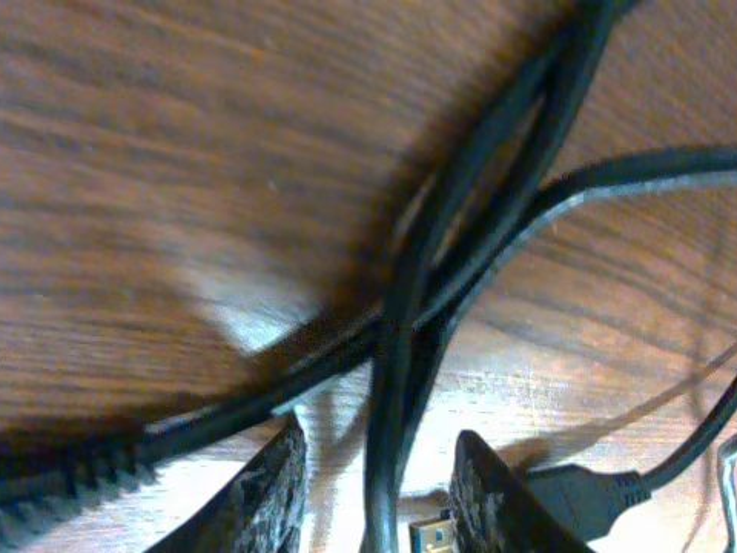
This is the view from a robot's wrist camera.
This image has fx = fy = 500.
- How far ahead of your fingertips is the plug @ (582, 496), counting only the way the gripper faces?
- Something like 3.2 centimeters.
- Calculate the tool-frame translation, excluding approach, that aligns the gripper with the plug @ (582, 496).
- You'd move 5.8 centimeters right and 5.0 centimeters down.
